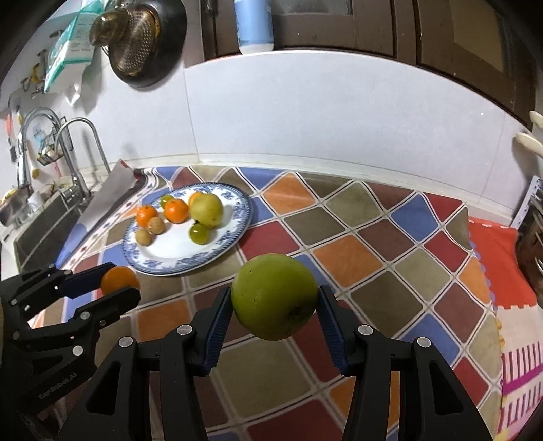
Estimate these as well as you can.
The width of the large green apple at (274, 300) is 5 centimetres.
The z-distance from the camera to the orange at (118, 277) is 12 centimetres.
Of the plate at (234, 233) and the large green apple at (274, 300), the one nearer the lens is the large green apple.
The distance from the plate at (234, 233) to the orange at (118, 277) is 17 centimetres.
